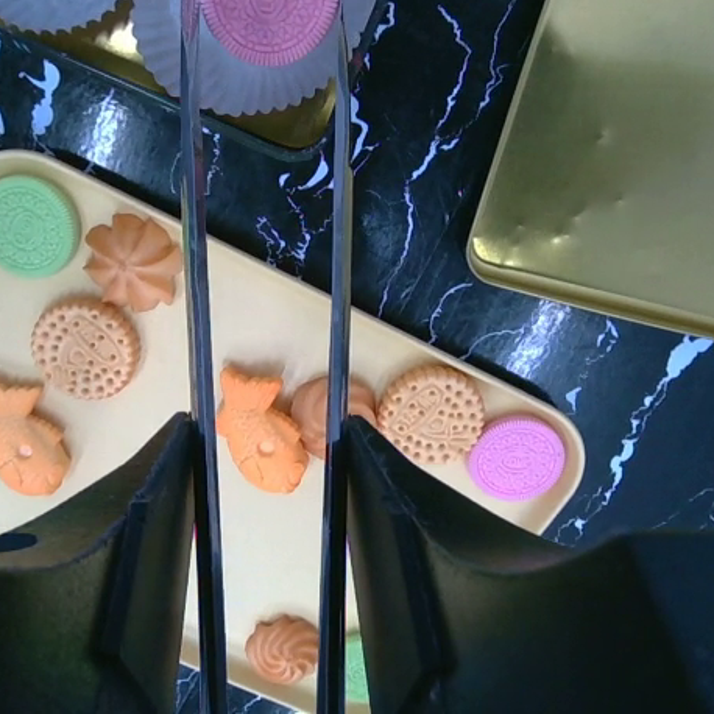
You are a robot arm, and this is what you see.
If the gold tin lid at pixel (x=644, y=139) is pushed straight away from the liner at pixel (x=240, y=83), which way does the gold tin lid at pixel (x=644, y=139) slide in the image, right or left?
(1) left
(2) right
(2)
If you stood in front of the camera looking at it, would the gold tin lid at pixel (x=644, y=139) be on your left?
(1) no
(2) yes
(2)
